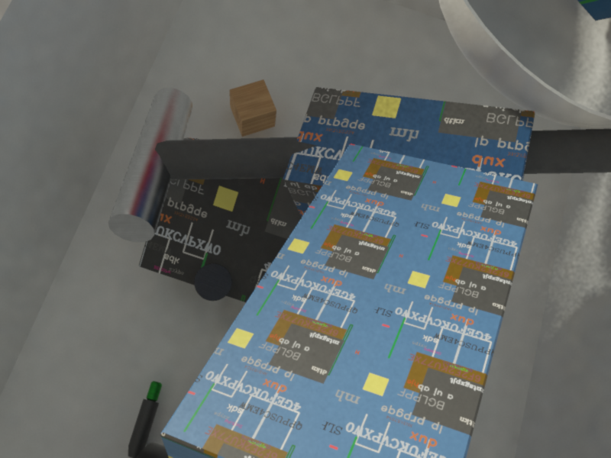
Question: what depth is the point at 606,246 at
Answer: ~445 millimeters

Question: What's the distance between the point at 214,373 and the cube located at 253,108?
Answer: ~317 millimeters

Question: What's the as-the-crow-flies distance from the plug located at 144,420 to the point at 11,381?
Answer: ~104 millimeters

Question: what is distance of the cube located at 253,108 to the camera
Answer: ~510 millimeters

